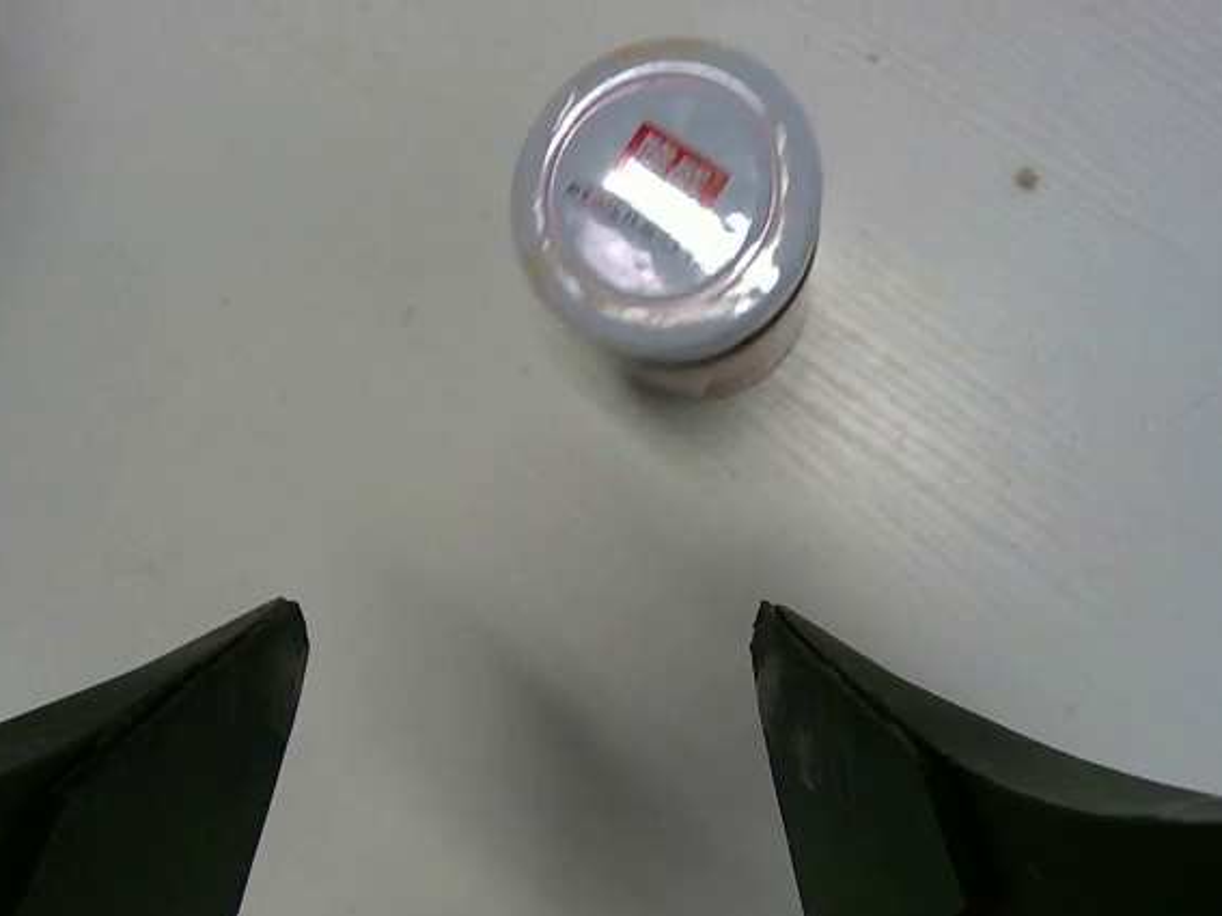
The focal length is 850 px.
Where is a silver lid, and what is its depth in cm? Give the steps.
Position in the image: (664, 203)
Endpoints: (514, 200), (820, 200)
Span in pixels = 820 − 514 = 306 px
Physical span ≈ 6.0 cm
Distance = focal length × physical span ÷ span in pixels = 850 × 6.0 ÷ 306 = 16.7 cm
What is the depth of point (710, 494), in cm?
25.7
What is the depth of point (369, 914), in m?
0.293
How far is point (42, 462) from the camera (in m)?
0.318
